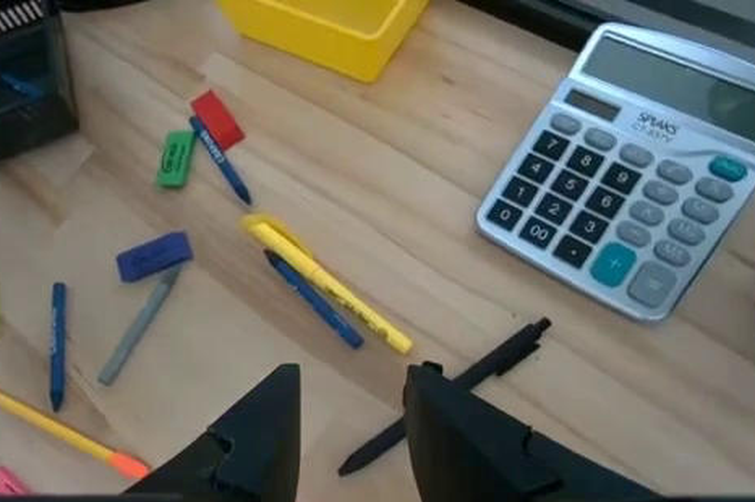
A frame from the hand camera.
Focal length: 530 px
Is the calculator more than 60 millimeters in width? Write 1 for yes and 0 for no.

1

